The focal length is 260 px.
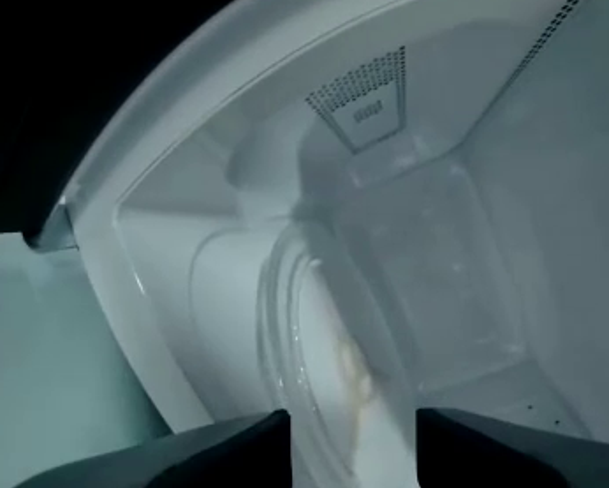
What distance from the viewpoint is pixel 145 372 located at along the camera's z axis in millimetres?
89

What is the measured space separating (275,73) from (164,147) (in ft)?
0.120

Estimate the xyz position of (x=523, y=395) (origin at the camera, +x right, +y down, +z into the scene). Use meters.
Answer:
(0.241, 0.165, 0.205)

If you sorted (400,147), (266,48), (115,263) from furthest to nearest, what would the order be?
(400,147)
(115,263)
(266,48)

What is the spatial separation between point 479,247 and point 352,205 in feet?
0.500

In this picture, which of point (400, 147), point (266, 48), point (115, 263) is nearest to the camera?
point (266, 48)

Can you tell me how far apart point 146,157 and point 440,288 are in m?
0.298

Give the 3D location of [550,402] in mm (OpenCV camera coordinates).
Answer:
(249, 158, 173)

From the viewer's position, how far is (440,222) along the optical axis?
27.3 centimetres

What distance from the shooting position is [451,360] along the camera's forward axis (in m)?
0.280

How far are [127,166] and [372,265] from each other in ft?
0.875

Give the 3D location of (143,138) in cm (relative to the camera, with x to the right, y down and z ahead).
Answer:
(-4.7, -3.1, 7.2)

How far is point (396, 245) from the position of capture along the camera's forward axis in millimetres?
292

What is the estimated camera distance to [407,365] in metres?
0.297

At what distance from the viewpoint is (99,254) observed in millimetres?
89

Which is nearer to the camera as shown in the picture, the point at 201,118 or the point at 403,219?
the point at 201,118

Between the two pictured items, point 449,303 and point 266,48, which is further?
point 449,303

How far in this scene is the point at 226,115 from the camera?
7.2 centimetres

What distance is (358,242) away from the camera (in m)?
0.305

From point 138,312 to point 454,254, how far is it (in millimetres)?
293

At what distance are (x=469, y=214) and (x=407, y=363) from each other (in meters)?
0.198

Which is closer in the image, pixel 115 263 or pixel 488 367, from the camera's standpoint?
pixel 115 263

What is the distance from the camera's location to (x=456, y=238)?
268 mm
